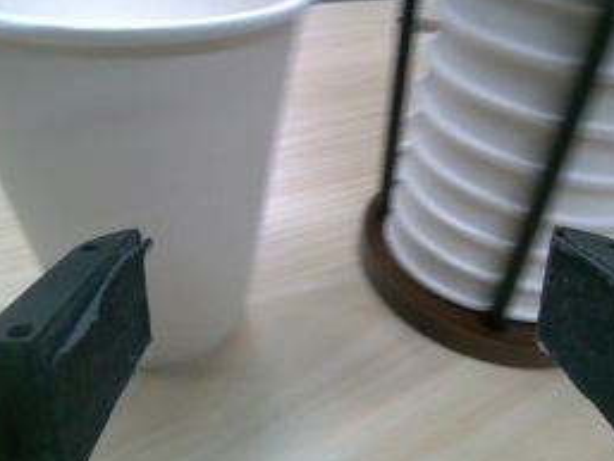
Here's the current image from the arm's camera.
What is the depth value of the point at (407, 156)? About 18.4 centimeters.
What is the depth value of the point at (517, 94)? About 13.7 centimeters.
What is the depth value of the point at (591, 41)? About 11.5 centimeters.
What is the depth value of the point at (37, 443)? About 6.4 centimeters.
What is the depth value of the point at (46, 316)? About 6.5 centimeters.
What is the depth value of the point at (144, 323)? About 9.1 centimeters.
